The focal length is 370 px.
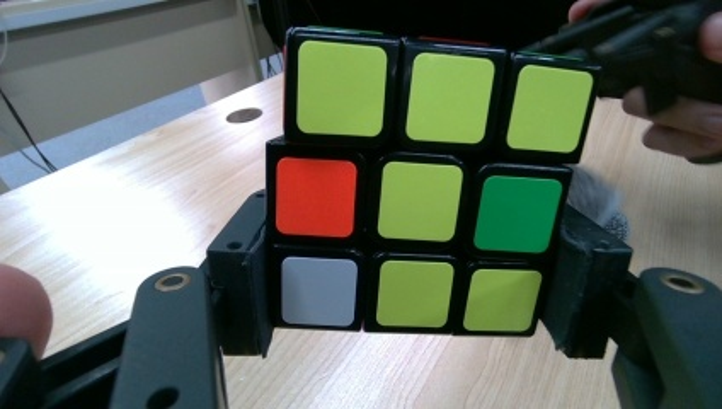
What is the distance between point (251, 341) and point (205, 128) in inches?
17.68

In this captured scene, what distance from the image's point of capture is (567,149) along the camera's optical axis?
3.03 inches

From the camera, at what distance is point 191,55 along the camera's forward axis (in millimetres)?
1555

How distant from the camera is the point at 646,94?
19.5 centimetres

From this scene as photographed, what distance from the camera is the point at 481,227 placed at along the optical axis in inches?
3.15

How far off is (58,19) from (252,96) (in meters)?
1.10

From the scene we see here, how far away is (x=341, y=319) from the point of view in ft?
0.28

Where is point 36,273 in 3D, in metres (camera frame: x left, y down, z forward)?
(0.247, 0.054, 0.281)

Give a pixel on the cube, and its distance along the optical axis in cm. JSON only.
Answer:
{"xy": [426, 183], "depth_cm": 7.7}

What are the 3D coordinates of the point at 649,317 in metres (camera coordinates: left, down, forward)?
(-0.049, 0.019, 0.062)

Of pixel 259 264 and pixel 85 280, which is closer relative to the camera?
pixel 259 264

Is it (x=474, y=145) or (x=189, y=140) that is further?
(x=189, y=140)

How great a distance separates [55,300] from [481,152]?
31.0 centimetres

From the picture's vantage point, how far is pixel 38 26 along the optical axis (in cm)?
115.8

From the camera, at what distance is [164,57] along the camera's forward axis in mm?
1475

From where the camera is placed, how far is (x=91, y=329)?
23.6 cm

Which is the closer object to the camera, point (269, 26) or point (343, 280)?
point (343, 280)

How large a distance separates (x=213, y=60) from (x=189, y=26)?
0.16 metres
